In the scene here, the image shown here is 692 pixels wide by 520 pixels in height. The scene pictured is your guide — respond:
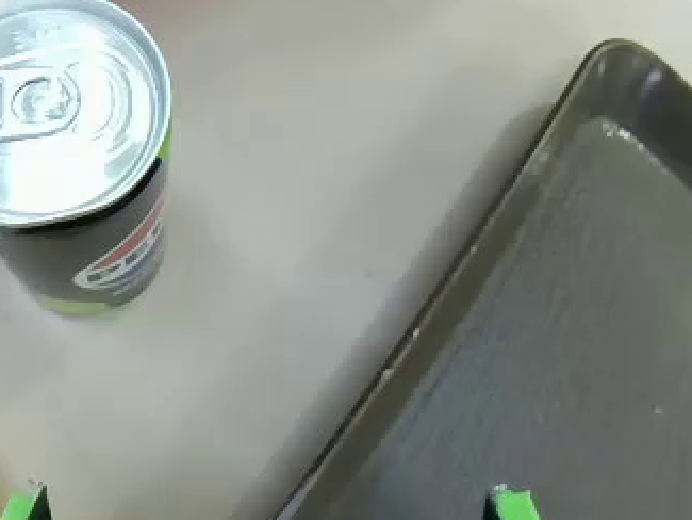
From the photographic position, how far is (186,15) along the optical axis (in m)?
0.27

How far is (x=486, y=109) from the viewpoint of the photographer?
0.29 meters

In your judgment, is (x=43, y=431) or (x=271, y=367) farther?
(x=271, y=367)

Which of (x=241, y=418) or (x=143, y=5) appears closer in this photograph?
(x=241, y=418)

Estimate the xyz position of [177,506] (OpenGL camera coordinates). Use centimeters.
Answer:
(-5.3, -8.0, -23.7)

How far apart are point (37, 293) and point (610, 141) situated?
22.7 cm

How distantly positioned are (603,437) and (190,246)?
0.547 feet

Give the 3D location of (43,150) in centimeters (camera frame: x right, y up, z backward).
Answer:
(-5.7, 2.1, -13.7)

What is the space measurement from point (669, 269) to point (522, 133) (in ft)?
0.27

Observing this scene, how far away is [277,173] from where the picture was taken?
268 mm

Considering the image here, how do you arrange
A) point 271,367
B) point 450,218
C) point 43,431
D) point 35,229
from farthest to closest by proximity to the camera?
point 450,218 > point 271,367 > point 43,431 > point 35,229

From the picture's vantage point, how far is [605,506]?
0.27 meters

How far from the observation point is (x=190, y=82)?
0.27 meters

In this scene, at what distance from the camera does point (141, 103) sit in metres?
0.14

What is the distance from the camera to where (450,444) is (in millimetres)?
260

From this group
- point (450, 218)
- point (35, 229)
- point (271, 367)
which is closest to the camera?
point (35, 229)

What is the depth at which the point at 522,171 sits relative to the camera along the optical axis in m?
0.26

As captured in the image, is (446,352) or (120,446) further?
(446,352)

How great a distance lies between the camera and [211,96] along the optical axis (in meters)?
0.27

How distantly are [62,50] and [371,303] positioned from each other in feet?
0.50

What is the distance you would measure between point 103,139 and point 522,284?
0.595ft

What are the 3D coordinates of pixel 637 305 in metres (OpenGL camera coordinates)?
(0.115, -0.017, -0.290)

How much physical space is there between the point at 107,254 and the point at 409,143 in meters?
0.14
